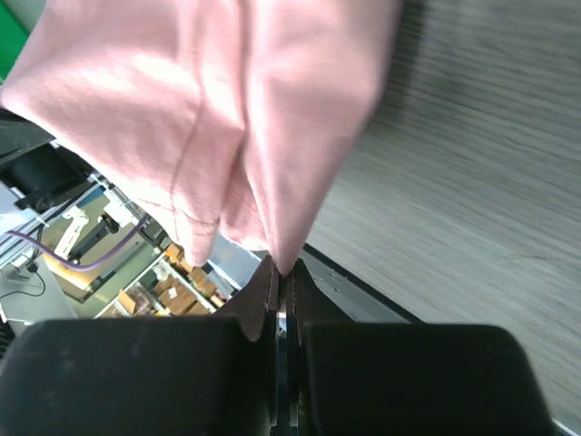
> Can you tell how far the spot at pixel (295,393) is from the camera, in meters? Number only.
0.061
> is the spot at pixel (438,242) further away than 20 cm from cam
Nope.
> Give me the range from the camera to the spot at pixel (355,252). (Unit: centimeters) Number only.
23.0
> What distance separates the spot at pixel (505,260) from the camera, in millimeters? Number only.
136
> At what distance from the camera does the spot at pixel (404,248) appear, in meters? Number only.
0.184
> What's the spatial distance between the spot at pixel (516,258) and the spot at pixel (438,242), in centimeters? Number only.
3.3
